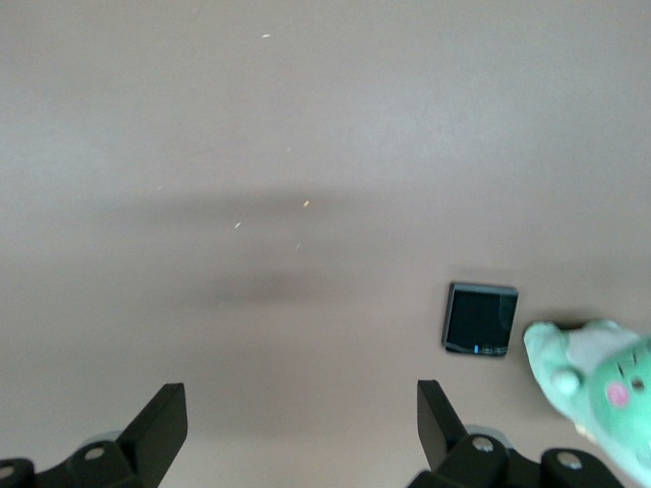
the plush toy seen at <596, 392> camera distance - 327 millimeters
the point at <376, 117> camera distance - 412 millimeters
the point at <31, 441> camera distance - 528 millimeters
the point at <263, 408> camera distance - 493 millimeters
